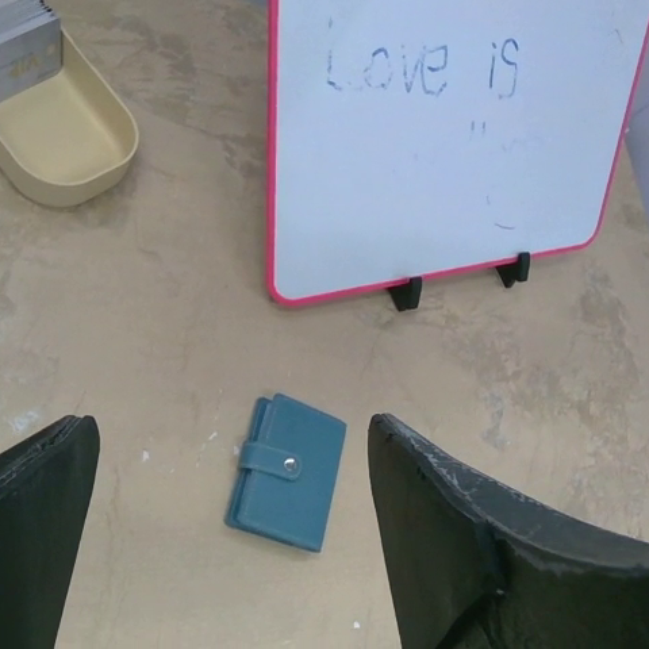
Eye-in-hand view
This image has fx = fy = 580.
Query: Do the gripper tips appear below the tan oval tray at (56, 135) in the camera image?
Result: Yes.
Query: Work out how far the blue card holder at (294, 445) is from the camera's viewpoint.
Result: Approx. 45 centimeters.
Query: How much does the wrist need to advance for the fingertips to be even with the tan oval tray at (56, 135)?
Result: Approx. 35 centimeters.
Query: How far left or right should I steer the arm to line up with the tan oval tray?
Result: Left: 16 centimeters.
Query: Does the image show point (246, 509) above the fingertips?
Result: No.
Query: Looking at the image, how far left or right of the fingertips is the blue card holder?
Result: Right: 3 centimeters.
